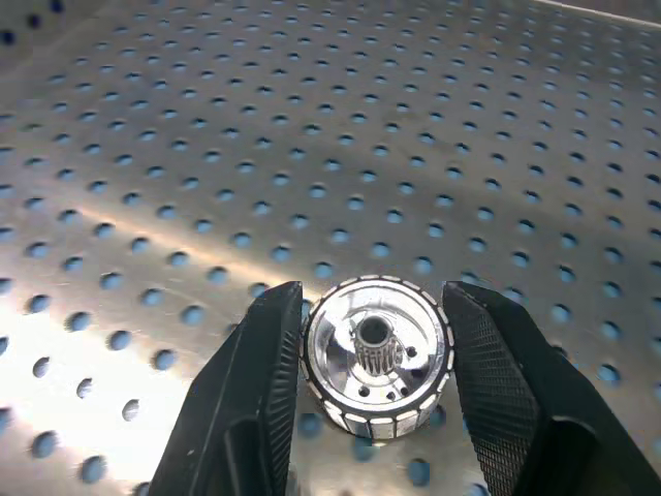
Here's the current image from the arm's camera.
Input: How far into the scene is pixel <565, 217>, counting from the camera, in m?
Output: 0.180 m, roughly.
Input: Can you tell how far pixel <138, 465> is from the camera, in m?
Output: The depth is 0.120 m.
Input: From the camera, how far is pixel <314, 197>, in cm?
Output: The depth is 18.0 cm.
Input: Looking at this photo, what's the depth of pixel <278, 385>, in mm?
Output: Looks like 70 mm.
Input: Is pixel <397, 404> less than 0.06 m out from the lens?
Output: nope
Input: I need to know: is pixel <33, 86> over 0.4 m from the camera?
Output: nope
